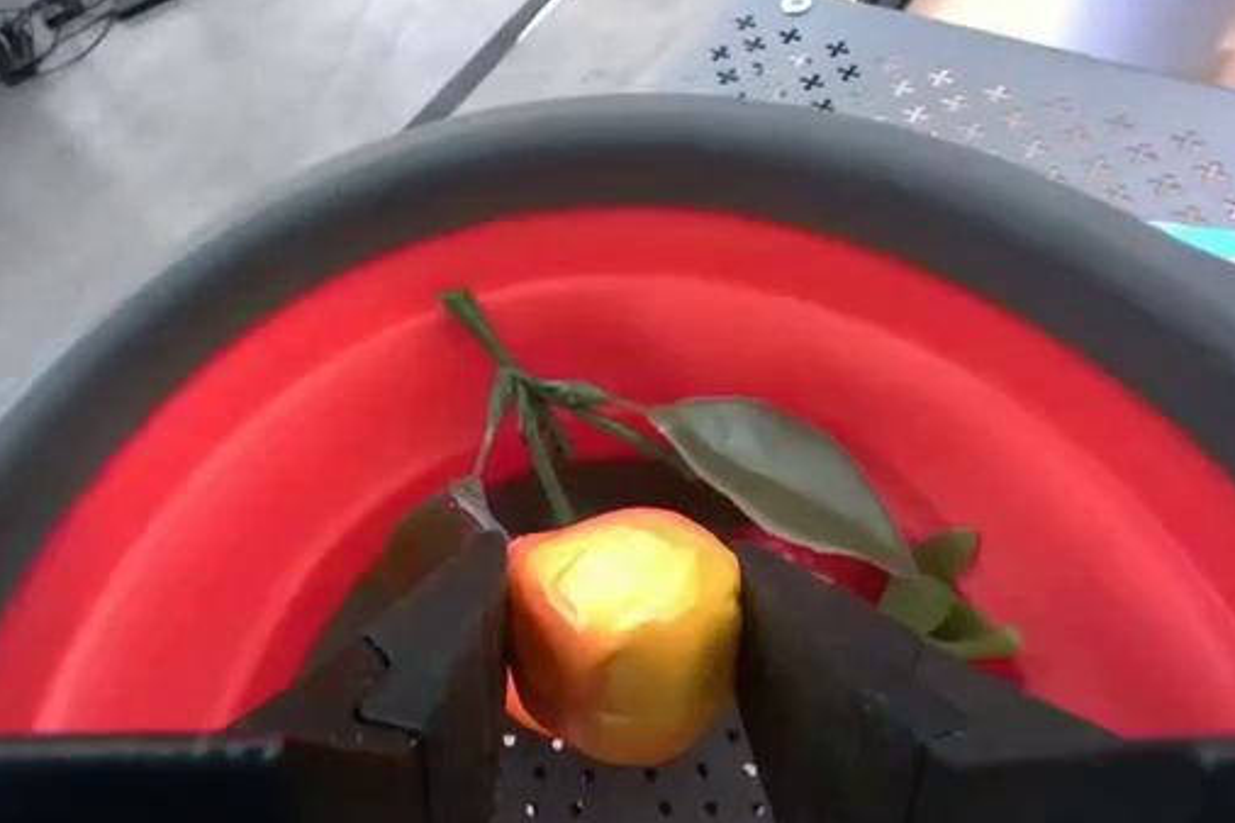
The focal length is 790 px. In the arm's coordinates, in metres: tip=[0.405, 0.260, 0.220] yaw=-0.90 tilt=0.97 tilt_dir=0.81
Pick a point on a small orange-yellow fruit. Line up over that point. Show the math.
Small orange-yellow fruit: at (627, 634)
Spot straight below the gripper: (617, 571)
Error right in the image ~ 0.003 m
Error up in the image ~ -0.016 m
Image right, in the arm's axes = (cos(yaw), sin(yaw)) = (cos(-0.90), sin(-0.90)) = (0.622, -0.783)
Image up, in the arm's axes = (-sin(yaw), cos(yaw)) = (0.783, 0.622)
Move = error right * image right + error up * image up = 0.003 * (0.622, -0.783) + (-0.016) * (0.783, 0.622) = (-0.011, -0.012) m
New position = tip + move = (0.405, 0.260) + (-0.011, -0.012) = (0.394, 0.248) m
Length of the move = sqrt((-0.011)**2 + (-0.012)**2) = 0.016 m
Lined up to begin with (within 0.02 m)? 0.016 < 0.02, so yes
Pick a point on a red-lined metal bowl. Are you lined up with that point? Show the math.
Red-lined metal bowl: at (488, 169)
Spot straight below the gripper: (617, 571)
Error right in the image ~ -0.016 m
Error up in the image ~ 0.062 m
Image right, in the arm's axes = (cos(yaw), sin(yaw)) = (cos(-0.90), sin(-0.90)) = (0.622, -0.783)
Image up, in the arm's axes = (-sin(yaw), cos(yaw)) = (0.783, 0.622)
Move = error right * image right + error up * image up = -0.016 * (0.622, -0.783) + 0.062 * (0.783, 0.622) = (0.039, 0.051) m
New position = tip + move = (0.405, 0.260) + (0.039, 0.051) = (0.444, 0.311) m
Length of the move = sqrt(0.039**2 + 0.051**2) = 0.064 m
Lined up (within 0.02 m)? 0.064 >= 0.02, so no
